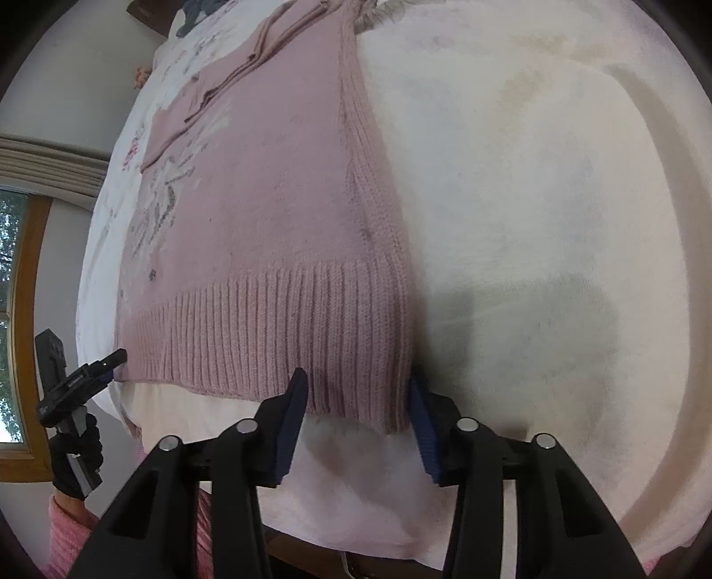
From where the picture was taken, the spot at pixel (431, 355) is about 10.7 centimeters away.
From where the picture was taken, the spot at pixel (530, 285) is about 8.5 centimeters away.
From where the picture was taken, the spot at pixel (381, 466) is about 11.4 centimeters away.
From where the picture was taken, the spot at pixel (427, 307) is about 10.7 centimeters away.
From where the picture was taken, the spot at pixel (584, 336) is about 7.3 centimeters away.
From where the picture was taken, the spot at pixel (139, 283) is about 25.0 centimeters away.
